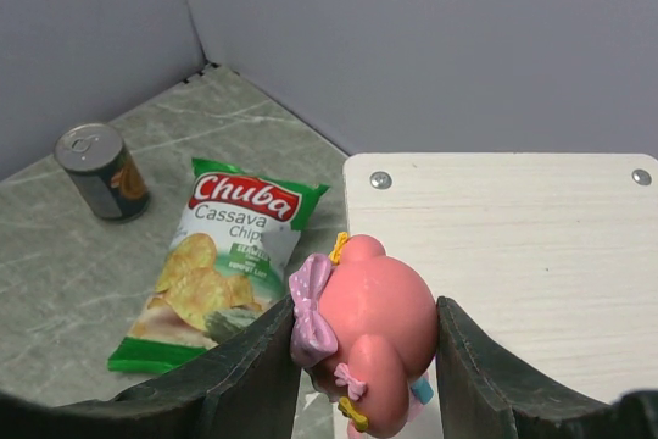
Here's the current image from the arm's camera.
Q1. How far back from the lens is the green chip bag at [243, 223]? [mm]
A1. 537

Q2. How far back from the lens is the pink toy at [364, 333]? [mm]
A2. 123

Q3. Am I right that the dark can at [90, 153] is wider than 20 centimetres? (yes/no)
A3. no

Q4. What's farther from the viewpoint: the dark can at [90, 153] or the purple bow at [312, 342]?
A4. dark can

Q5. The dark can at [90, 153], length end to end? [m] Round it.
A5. 0.13

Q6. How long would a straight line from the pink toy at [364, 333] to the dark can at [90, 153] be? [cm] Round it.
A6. 55

